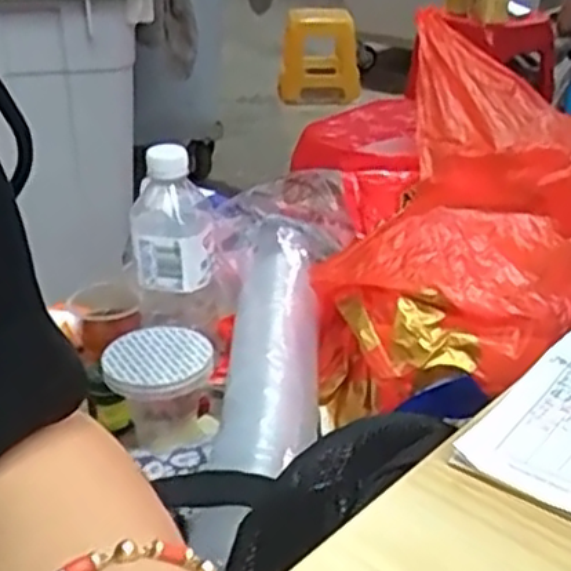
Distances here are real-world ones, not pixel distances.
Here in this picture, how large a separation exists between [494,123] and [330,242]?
0.275 m

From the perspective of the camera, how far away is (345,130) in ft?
4.459

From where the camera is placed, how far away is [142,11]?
1.322 m

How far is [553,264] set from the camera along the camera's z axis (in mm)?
606

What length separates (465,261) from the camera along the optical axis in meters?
0.611

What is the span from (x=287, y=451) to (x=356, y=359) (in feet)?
0.367

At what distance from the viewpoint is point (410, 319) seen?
0.606 m

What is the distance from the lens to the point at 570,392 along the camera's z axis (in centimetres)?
41.7

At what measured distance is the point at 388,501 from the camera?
36.4cm

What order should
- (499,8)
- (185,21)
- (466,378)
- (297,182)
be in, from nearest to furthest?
(466,378)
(297,182)
(185,21)
(499,8)

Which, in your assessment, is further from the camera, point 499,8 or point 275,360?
point 499,8

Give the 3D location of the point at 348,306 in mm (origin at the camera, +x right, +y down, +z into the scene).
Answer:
(47, 16, 631)

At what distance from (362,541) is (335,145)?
1.081m

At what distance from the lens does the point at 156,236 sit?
0.675 metres

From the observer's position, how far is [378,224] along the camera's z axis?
25.33 inches

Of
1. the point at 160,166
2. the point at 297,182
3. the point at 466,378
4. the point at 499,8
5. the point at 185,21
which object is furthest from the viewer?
the point at 499,8

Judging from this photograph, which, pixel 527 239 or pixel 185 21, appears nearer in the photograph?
pixel 527 239

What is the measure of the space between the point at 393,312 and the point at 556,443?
0.232m

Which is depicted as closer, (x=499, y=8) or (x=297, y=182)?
(x=297, y=182)

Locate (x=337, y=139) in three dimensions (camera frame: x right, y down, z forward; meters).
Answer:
(0.084, -0.235, 1.375)

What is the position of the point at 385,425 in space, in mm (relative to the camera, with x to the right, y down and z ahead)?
(56, 78, 471)

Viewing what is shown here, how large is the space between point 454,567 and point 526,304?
0.965ft

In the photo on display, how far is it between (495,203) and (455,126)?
0.070 metres
